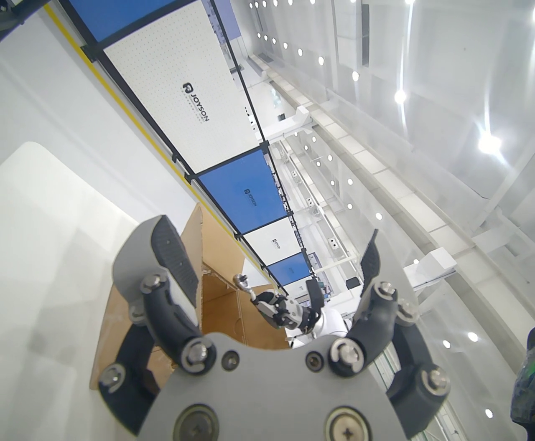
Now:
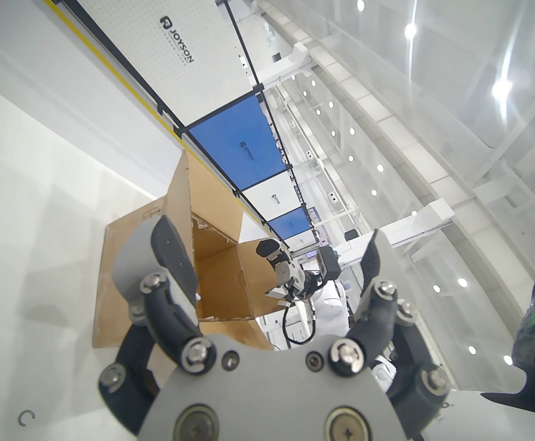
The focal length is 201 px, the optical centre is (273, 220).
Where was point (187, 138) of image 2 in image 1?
[196, 184]
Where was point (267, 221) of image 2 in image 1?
[267, 266]
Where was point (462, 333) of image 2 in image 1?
[476, 395]
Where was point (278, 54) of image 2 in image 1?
[283, 115]
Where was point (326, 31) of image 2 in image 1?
[325, 97]
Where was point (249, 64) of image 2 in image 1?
[256, 121]
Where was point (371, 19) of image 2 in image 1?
[365, 87]
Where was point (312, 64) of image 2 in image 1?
[313, 124]
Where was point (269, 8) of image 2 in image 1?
[276, 77]
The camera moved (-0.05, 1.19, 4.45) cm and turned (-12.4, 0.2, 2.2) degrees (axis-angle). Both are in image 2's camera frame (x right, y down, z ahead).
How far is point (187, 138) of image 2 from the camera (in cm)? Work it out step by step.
Match in image 1: (196, 184)
Lens distortion: small
Without the rotation = (196, 184) rotated by (12.4, -0.2, -2.2) degrees = (188, 140)
Parallax in y = 140 - 138 = 2 px, too small to triangulate
Depth by eye: about 255.0 cm
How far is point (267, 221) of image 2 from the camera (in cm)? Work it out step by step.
Match in image 1: (267, 266)
Lens distortion: small
Without the rotation = (267, 266) rotated by (12.4, -0.2, -2.2) degrees = (267, 222)
Parallax in y = 222 - 221 = 1 px, too small to triangulate
Depth by eye: about 474.1 cm
